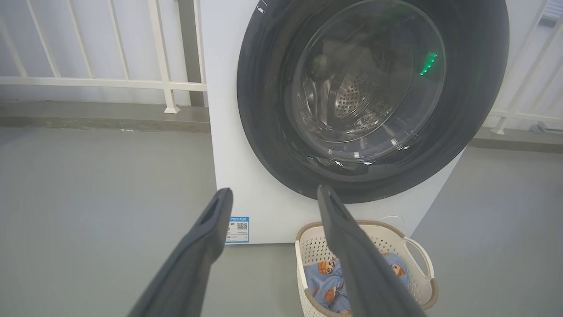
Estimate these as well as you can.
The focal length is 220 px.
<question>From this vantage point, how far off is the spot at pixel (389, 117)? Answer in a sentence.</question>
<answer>It's roughly 48.2 centimetres from the lens.</answer>
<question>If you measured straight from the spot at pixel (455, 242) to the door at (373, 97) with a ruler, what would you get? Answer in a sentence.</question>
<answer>That's roughly 61.4 centimetres.</answer>
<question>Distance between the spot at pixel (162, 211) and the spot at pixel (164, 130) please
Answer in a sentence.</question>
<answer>It's about 57.7 centimetres.</answer>
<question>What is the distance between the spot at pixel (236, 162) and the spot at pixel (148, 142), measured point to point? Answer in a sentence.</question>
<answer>It's about 83.1 centimetres.</answer>
